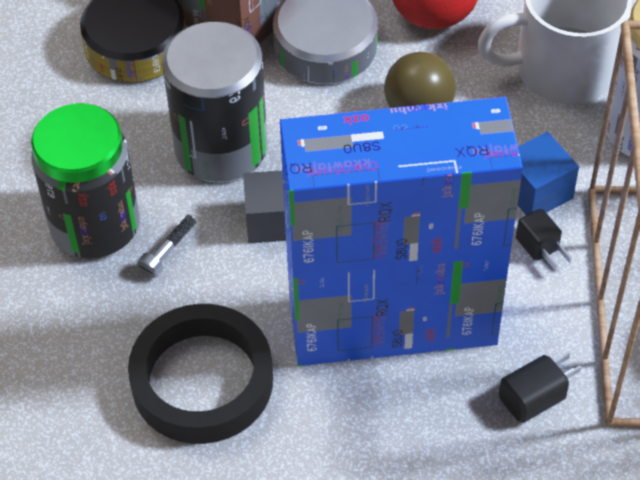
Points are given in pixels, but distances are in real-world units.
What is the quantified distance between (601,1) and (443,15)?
12.8cm

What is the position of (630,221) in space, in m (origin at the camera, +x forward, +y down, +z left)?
(1.242, -0.014, -0.237)

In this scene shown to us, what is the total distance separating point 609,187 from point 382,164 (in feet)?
0.751

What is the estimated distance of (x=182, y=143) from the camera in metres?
1.242

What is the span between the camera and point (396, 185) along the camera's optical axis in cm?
100.9

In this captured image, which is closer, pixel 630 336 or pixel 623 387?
pixel 630 336

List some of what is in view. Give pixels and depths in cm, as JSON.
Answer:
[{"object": "box", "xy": [399, 228], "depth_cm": 104.7}]

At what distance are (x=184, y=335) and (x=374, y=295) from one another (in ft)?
0.519

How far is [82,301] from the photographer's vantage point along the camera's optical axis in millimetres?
1208

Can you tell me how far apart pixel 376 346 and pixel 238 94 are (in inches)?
8.23

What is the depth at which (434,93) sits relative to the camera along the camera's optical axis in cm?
126.0

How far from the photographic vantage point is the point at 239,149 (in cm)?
123.8

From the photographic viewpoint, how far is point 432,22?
1327 mm

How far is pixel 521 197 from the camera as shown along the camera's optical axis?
1240 mm

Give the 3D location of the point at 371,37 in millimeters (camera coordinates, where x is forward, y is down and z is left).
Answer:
(1312, -163, -41)

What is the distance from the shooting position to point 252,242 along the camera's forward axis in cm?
123.5

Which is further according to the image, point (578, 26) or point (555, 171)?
point (578, 26)

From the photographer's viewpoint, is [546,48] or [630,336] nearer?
[630,336]
